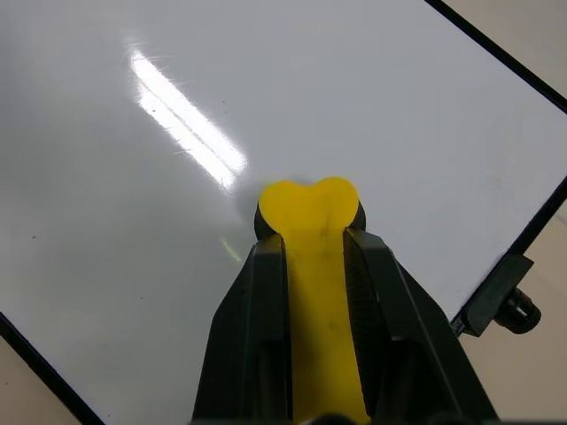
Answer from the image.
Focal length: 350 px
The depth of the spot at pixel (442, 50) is 14.4 centimetres.
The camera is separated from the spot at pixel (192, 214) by 12.3 centimetres.
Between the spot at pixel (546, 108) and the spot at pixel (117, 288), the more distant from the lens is the spot at pixel (546, 108).
